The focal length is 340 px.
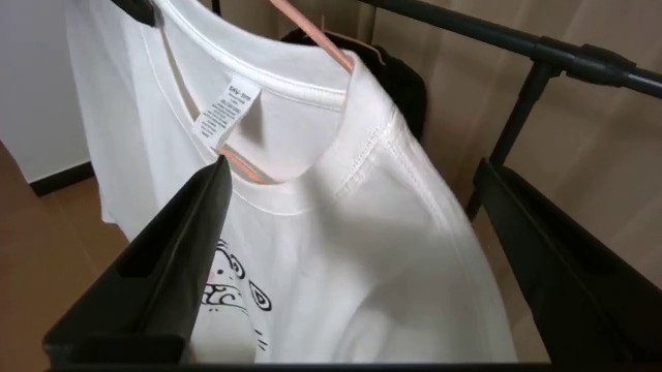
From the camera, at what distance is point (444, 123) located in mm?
878

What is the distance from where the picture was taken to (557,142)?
68.7 centimetres

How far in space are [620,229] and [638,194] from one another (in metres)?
0.085

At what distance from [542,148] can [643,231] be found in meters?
0.231

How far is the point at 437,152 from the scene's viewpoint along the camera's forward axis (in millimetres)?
934

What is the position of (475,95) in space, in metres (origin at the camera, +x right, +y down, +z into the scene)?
(0.341, -0.215, 0.785)

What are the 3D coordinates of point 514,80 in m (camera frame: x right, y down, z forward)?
(0.393, -0.228, 0.710)

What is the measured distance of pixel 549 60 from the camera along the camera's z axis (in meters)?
0.413

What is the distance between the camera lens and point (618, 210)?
63.4 cm

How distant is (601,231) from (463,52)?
1.576 ft

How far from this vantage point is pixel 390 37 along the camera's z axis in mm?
868

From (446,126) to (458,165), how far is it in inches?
4.48

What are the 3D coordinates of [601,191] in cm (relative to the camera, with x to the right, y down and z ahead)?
(53.1, 1.0, 64.9)

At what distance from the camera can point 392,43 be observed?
2.876ft

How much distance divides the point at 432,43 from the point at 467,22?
0.384 meters

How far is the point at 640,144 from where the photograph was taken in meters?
0.569

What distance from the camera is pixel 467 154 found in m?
0.872
